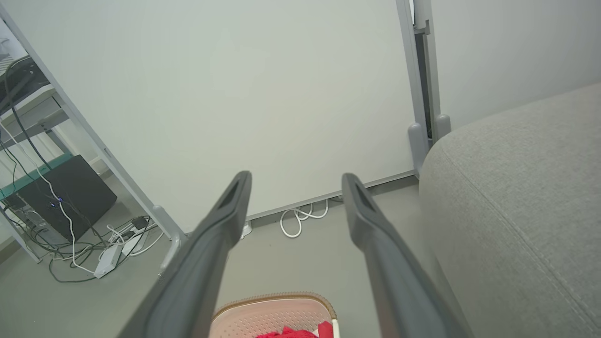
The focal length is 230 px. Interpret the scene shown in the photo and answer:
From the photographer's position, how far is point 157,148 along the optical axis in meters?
0.749

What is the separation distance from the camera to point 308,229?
81.7cm

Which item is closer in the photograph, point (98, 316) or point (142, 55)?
point (142, 55)

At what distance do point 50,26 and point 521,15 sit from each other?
47.66 inches

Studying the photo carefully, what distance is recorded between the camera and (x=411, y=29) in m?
0.552

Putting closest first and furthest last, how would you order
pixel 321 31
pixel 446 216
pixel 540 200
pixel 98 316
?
pixel 540 200
pixel 446 216
pixel 321 31
pixel 98 316

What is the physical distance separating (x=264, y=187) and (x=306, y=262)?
287mm

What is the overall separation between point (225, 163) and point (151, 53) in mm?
367

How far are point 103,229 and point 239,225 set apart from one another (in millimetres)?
1998

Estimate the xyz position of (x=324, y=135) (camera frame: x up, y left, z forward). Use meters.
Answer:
(0.098, -0.078, 0.705)

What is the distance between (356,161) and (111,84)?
0.769m

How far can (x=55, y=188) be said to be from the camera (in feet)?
4.541

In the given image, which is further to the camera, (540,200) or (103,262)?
(103,262)

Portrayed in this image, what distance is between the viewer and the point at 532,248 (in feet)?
0.672

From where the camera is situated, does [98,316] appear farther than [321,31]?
Yes

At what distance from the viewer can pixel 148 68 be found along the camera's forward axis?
622 mm

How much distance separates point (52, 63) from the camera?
61.9 cm

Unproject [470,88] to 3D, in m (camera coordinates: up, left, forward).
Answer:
(0.219, -0.474, 0.615)

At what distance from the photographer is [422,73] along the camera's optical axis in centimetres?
60.7

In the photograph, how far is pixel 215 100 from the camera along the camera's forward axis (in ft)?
2.167

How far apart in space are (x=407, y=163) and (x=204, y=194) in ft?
2.346

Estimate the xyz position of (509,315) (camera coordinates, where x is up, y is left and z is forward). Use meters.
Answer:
(-0.146, -0.210, 0.214)

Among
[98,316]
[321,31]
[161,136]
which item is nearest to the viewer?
[321,31]
